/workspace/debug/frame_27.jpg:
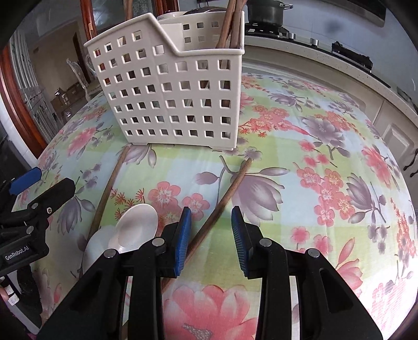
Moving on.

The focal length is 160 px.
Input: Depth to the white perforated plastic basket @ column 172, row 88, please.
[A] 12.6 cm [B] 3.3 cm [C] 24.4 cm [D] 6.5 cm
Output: A
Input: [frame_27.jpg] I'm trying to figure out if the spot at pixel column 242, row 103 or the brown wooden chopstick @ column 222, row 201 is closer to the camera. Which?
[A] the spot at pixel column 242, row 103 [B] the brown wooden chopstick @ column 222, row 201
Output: B
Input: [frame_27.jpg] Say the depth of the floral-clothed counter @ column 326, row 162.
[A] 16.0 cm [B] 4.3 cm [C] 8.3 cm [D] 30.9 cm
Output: A
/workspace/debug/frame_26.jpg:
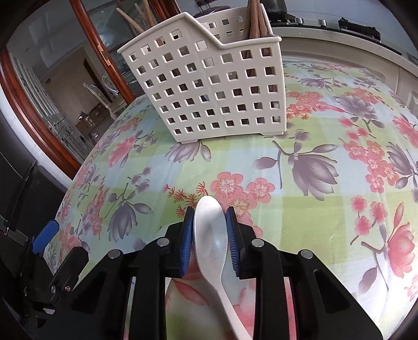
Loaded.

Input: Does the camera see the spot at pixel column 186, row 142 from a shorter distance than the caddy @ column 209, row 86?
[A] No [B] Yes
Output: A
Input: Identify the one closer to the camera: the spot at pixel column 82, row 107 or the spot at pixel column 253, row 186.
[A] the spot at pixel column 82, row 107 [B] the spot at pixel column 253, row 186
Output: B
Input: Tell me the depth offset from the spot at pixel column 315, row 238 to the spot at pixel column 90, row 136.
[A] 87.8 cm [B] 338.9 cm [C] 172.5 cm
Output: B
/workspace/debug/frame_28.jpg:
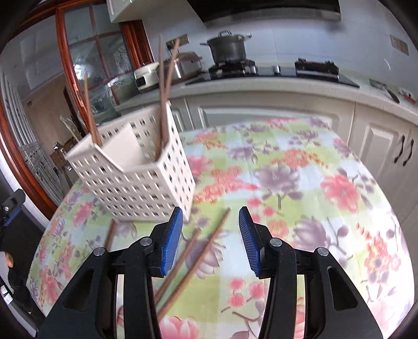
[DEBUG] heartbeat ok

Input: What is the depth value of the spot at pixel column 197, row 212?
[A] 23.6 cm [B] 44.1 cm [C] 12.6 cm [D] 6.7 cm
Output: A
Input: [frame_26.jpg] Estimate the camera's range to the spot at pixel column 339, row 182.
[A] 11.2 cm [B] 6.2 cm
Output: A
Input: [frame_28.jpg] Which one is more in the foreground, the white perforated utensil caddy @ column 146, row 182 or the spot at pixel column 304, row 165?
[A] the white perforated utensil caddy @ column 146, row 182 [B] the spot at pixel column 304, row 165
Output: A
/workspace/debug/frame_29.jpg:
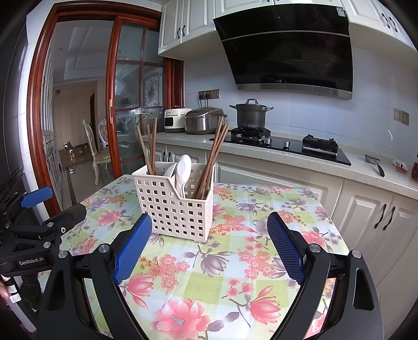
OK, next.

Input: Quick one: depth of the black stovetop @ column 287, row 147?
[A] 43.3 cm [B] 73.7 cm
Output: B
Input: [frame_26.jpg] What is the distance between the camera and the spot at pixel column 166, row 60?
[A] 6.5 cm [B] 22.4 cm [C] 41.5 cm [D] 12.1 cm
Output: D
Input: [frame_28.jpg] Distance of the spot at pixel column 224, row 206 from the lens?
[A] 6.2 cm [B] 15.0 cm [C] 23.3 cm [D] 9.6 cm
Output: C
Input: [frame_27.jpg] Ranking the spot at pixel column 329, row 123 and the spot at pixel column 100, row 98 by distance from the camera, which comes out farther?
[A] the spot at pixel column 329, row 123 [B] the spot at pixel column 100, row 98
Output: B
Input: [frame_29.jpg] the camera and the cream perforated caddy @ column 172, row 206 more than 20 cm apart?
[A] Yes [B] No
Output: A
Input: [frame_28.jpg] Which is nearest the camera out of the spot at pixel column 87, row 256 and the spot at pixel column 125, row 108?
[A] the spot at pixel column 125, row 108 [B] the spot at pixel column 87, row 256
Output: B
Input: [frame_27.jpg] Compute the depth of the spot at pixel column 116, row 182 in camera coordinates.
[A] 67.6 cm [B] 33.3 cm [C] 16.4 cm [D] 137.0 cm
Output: C
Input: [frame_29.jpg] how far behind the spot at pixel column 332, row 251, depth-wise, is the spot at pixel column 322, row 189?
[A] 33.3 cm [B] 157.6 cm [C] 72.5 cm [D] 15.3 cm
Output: A
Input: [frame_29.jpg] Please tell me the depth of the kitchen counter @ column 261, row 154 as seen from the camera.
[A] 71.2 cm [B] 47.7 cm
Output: A
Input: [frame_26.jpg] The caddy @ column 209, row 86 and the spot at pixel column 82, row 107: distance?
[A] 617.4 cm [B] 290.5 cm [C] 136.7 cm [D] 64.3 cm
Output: A
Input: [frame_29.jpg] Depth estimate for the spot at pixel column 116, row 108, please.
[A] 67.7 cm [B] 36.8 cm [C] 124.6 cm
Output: C
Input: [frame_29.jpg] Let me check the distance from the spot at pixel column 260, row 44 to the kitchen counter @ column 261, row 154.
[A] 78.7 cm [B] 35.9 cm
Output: A
